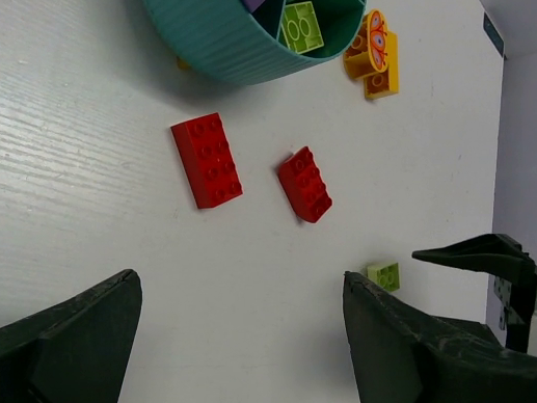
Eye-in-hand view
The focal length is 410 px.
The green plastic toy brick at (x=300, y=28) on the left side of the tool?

No.

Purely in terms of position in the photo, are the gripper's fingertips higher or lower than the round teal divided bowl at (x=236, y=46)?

Lower.

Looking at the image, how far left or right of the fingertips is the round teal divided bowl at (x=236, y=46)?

0.3 in to the left.

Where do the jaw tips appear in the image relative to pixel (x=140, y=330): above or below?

Above.

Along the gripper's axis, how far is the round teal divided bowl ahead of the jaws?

Around 6.2 in.

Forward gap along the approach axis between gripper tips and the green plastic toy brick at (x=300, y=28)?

Around 8.0 in.

